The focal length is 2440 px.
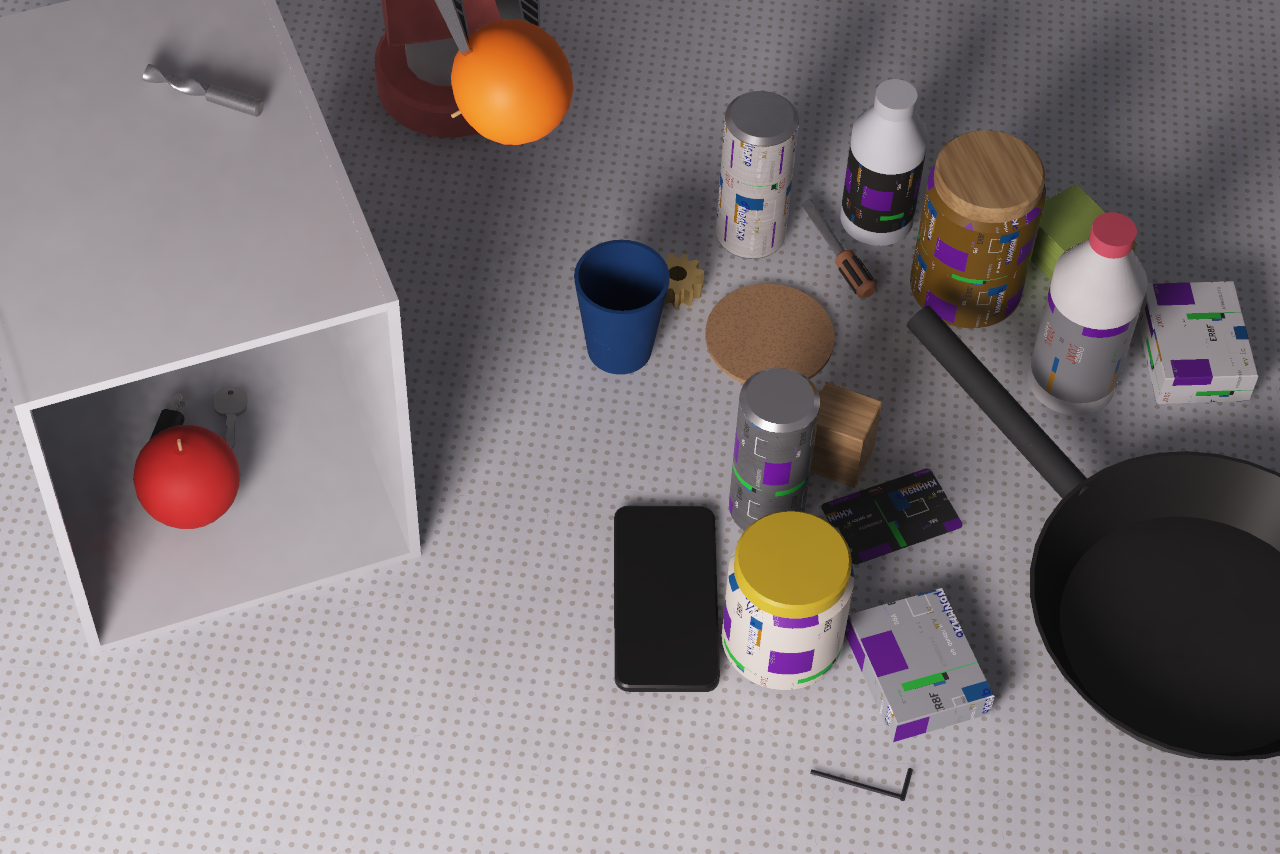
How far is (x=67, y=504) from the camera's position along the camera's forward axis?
66.42 inches

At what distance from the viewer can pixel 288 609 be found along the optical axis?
5.418ft

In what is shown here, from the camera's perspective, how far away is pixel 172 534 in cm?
167.5

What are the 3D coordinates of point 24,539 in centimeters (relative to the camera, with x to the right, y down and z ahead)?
(-42.3, 7.7, 167.8)

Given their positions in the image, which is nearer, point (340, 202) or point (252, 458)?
point (340, 202)

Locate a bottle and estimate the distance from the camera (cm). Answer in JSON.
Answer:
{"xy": [884, 167], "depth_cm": 177.9}

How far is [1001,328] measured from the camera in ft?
5.930

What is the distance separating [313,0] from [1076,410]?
0.707m

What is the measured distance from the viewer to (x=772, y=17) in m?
1.989

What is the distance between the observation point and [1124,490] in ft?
5.550

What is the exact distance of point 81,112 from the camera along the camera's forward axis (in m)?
1.531

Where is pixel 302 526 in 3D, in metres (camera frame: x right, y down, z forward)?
(-0.232, 0.068, 1.682)

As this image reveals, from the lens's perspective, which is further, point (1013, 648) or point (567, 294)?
point (567, 294)

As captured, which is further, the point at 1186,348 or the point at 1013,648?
the point at 1186,348

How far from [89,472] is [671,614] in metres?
0.419

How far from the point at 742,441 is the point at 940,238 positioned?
23.7cm

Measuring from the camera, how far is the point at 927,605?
1637 mm

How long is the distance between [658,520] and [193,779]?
36.1cm

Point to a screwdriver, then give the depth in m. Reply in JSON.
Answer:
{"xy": [843, 256], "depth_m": 1.823}
